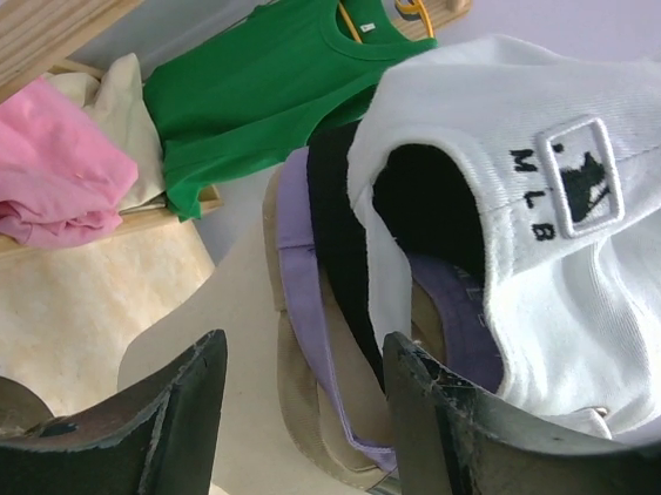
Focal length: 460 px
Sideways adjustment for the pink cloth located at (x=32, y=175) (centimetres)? left: 26
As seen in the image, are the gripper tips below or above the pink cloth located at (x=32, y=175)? below
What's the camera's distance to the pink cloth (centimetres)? 43
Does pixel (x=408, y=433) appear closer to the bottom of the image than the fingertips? yes
